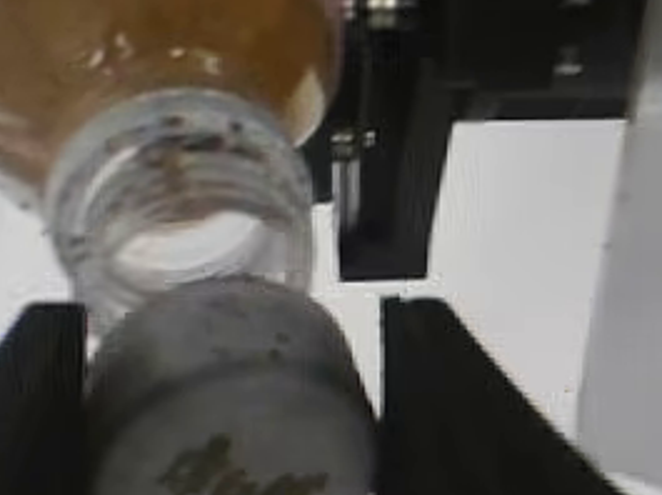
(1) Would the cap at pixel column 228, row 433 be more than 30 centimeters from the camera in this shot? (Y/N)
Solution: N
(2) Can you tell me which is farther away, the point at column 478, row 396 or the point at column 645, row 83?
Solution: the point at column 645, row 83
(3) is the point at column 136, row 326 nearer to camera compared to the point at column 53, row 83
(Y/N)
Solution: Y
